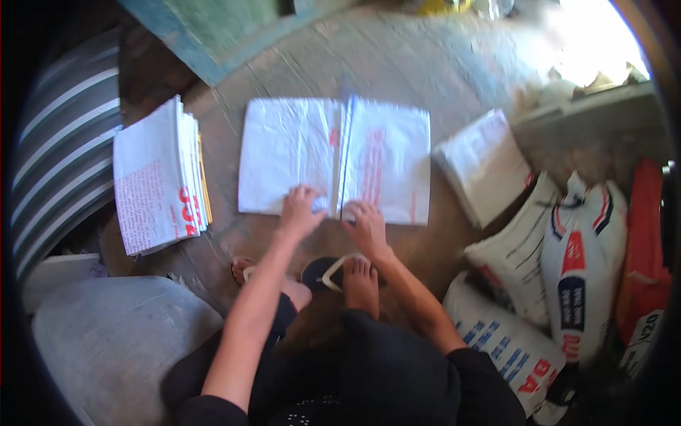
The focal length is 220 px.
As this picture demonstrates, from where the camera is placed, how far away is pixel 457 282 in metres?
0.593

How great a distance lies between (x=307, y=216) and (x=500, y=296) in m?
0.574

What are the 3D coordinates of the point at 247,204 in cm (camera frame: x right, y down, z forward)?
(-27.1, -3.4, 56.0)

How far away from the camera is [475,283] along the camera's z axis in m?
0.558

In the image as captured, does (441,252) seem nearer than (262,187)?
No

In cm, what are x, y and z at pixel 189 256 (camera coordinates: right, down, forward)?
(-50.6, 12.9, 57.0)

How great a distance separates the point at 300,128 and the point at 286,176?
13.9 centimetres

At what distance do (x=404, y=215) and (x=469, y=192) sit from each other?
211 millimetres

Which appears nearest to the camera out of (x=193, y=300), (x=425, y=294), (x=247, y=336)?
(x=247, y=336)

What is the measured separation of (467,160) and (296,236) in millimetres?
516

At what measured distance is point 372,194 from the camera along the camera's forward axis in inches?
23.32

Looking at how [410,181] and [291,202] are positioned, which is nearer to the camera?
[291,202]

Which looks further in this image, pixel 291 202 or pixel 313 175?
pixel 313 175

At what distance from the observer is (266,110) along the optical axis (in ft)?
1.764

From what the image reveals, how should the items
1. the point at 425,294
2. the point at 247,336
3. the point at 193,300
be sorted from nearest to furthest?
the point at 247,336 < the point at 425,294 < the point at 193,300

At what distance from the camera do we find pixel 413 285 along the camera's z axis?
42.4 cm

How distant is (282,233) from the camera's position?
0.452 meters

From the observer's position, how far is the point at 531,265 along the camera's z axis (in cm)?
38.4

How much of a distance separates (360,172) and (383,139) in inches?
4.57

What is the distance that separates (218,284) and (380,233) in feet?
1.687

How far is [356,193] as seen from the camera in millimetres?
593

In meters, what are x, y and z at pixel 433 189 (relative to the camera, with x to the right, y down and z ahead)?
(0.267, -0.084, 0.610)

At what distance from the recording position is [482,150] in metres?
0.553
